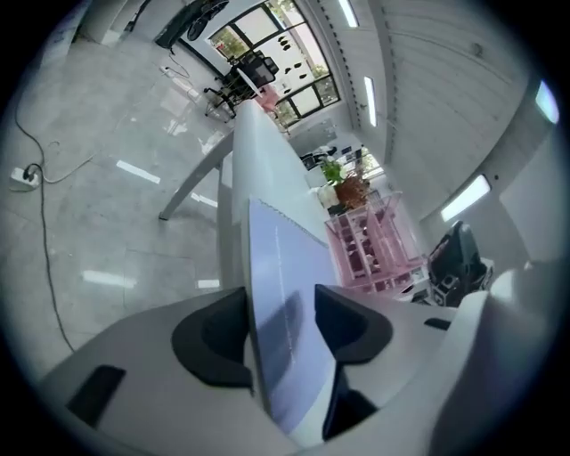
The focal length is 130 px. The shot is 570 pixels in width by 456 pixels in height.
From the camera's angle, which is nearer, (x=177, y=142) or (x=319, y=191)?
(x=319, y=191)

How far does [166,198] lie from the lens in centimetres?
69.2

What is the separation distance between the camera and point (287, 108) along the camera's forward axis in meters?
3.384

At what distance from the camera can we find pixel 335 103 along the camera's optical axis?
3312 mm

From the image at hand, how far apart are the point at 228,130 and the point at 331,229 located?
6.717ft

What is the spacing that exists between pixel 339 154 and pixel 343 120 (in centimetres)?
158.1

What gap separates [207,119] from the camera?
1.277 metres

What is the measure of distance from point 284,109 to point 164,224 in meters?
4.589

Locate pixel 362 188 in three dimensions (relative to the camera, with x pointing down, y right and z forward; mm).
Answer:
(-151, 323, 494)

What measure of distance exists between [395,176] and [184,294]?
16.073 ft

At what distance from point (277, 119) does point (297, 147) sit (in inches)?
42.64

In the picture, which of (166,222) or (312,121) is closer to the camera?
(166,222)

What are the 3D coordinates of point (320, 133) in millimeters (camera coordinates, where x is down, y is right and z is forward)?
(-2900, 1134, 3672)

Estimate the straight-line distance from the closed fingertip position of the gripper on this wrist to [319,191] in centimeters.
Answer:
52.5

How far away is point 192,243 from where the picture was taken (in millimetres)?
777

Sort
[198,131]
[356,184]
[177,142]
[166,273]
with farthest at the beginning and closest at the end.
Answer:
1. [198,131]
2. [177,142]
3. [166,273]
4. [356,184]

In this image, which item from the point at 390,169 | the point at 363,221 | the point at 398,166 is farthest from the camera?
the point at 390,169

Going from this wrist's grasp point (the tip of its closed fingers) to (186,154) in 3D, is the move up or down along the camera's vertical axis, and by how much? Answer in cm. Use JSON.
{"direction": "up", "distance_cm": 65.0}

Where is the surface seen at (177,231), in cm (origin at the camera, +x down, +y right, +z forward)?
(3.8, -66.7, 71.4)

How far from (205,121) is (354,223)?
188.3cm

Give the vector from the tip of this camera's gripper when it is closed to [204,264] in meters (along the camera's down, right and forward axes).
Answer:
(0.211, -0.534, 0.683)

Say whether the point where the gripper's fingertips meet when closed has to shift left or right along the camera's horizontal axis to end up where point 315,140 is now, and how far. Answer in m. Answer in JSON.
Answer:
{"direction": "right", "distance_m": 1.018}

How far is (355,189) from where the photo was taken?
0.501 m

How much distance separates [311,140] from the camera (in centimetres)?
386.4

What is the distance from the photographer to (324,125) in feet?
11.291

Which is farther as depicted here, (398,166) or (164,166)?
(398,166)

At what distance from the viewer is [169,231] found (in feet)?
2.189
